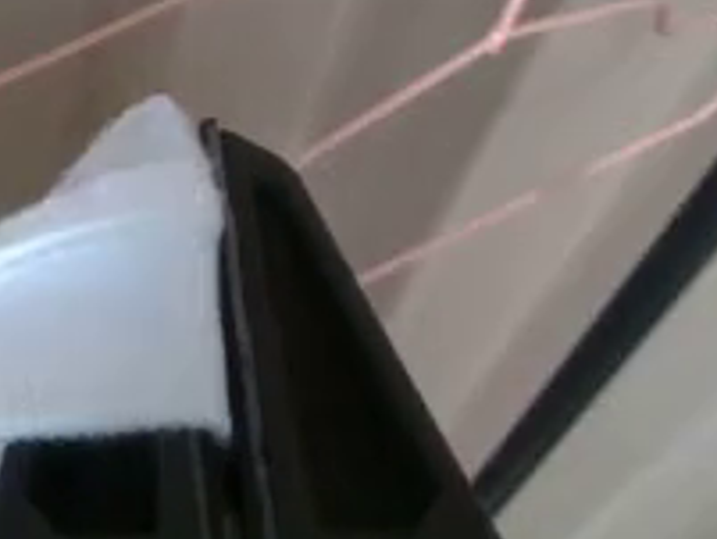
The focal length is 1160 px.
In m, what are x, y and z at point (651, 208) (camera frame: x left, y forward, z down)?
(-0.187, 0.827, -0.041)

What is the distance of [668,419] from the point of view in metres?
0.936

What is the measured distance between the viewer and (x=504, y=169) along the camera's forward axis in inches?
31.74

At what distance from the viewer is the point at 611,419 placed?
957 mm

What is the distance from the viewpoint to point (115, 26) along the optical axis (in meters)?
0.764

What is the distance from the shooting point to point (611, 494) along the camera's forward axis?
3.347 ft

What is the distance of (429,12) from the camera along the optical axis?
73.1cm

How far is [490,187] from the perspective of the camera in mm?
816

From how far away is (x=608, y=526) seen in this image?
106.3 centimetres

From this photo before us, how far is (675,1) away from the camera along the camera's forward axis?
28.00 inches
